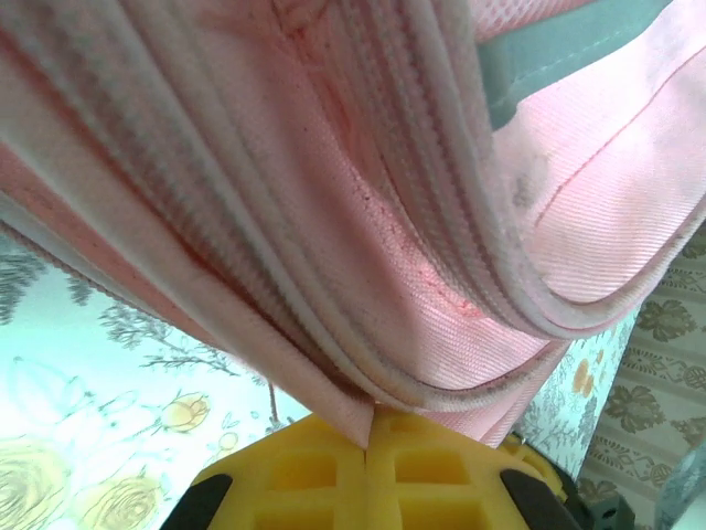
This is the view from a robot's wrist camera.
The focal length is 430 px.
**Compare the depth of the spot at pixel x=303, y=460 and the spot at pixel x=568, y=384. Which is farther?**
the spot at pixel x=568, y=384

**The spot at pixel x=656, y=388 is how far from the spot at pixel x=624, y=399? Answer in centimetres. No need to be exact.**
Somewhere around 4 centimetres.

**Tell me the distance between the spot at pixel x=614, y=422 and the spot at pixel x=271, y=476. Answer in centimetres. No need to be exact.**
About 68 centimetres apart.

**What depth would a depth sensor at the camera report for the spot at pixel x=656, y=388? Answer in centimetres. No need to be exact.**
59 centimetres, roughly.

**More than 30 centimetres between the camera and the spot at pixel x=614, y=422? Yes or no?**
yes

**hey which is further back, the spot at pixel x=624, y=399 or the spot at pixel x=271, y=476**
The spot at pixel x=624, y=399, by depth.

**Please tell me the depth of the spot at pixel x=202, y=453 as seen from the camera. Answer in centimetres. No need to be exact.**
Depth: 17 centimetres.

